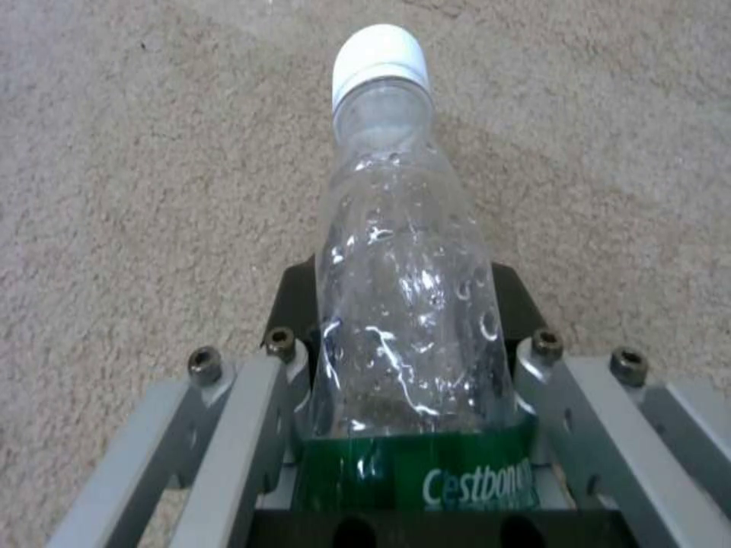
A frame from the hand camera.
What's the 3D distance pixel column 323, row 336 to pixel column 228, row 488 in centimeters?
Around 4.3 cm
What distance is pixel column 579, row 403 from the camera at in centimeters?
Around 7.7 cm
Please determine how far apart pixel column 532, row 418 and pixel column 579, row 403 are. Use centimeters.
Around 1.8 cm
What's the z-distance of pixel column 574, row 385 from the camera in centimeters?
Around 8.0 cm
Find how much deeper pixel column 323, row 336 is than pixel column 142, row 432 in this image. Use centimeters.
Around 2.8 cm
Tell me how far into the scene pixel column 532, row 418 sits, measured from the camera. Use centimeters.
Around 9.4 cm
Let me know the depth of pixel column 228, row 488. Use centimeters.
Around 6.2 cm
